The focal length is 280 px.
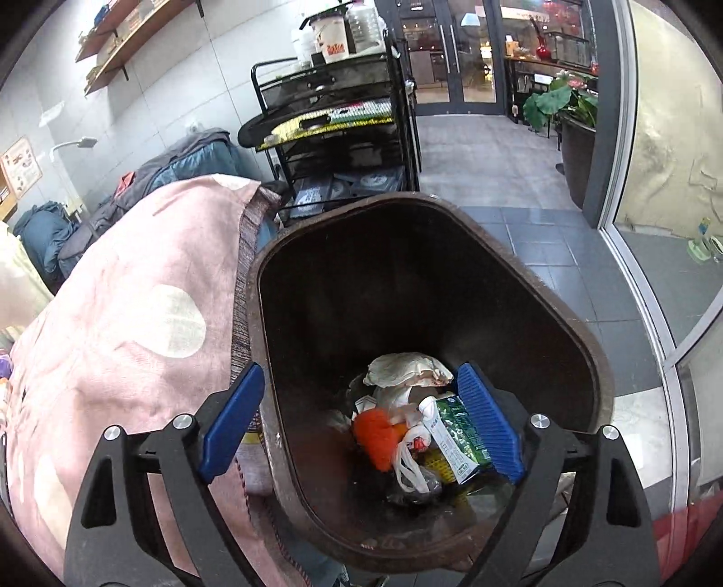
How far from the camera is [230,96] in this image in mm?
952

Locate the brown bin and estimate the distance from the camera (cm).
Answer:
(583, 343), 13.5 cm

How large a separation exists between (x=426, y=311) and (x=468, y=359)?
3.47 inches

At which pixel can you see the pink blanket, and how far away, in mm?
(136, 325), 149 mm

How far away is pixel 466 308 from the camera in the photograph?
0.935 ft

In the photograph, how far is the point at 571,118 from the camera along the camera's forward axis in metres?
1.072

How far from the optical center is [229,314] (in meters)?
0.225

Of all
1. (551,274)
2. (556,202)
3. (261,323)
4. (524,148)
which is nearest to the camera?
(261,323)

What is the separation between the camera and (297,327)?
298mm

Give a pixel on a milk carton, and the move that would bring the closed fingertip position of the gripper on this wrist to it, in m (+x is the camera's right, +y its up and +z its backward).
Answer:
(452, 434), offset (0.109, -0.138, -0.168)

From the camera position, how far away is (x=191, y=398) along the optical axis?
0.133m

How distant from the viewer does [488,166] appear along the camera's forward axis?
77.19 inches

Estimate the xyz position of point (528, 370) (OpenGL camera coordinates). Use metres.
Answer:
(0.143, -0.067, -0.203)

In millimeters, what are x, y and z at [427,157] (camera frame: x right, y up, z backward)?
(587, 1215, -2255)

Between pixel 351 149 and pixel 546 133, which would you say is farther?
pixel 546 133

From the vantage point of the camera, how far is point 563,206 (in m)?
1.413

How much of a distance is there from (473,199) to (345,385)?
5.231ft

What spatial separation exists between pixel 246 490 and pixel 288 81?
0.759m

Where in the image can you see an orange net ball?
(377, 434)

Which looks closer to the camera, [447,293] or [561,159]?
[447,293]

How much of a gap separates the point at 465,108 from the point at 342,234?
4220mm
